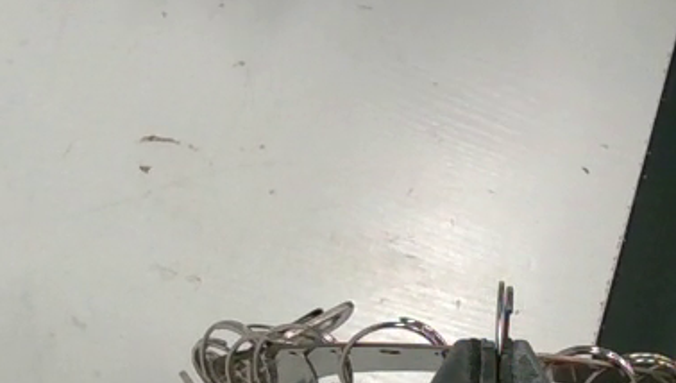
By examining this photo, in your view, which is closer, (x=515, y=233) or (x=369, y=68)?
(x=515, y=233)

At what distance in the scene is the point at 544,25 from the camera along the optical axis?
429mm

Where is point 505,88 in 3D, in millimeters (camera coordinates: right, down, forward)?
(90, -55, 415)

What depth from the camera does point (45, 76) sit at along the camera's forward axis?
42.0 cm

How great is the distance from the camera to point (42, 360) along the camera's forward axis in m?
0.37

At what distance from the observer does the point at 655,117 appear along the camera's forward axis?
40.6 cm

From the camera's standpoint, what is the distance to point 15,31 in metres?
0.43

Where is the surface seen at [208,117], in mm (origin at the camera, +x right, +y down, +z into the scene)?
(-61, -36, 412)

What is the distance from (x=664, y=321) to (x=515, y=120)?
0.13 meters

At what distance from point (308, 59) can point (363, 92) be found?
0.03 metres

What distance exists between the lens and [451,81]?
0.42 metres

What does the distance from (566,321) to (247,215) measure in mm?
163

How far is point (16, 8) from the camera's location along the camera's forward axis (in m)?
0.43

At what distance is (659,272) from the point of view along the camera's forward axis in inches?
14.65

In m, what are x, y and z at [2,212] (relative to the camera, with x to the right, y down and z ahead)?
(-0.150, 0.011, 0.397)

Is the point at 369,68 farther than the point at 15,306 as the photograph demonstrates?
Yes

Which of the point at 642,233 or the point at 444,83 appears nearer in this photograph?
the point at 642,233

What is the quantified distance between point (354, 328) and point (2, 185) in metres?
0.18

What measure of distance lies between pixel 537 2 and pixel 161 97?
206 millimetres

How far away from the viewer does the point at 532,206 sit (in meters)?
0.39

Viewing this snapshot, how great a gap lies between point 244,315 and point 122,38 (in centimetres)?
15.6
